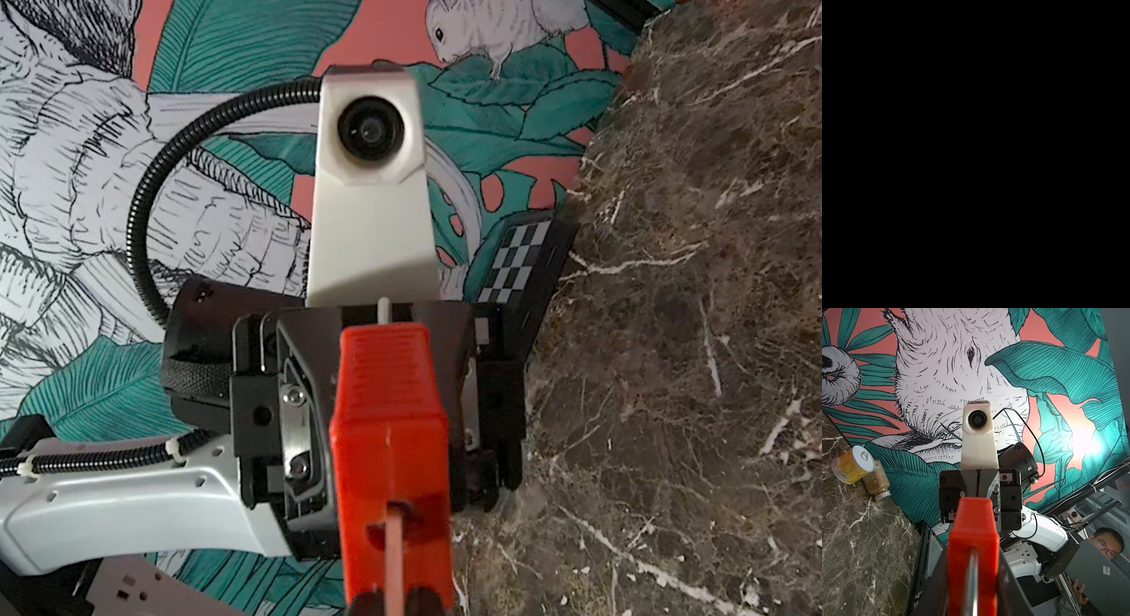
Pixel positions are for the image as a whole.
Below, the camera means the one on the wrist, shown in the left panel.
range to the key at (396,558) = 0.10 m
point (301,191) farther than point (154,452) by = 0.40 m
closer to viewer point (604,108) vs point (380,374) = Point (380,374)
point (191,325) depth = 0.28 m
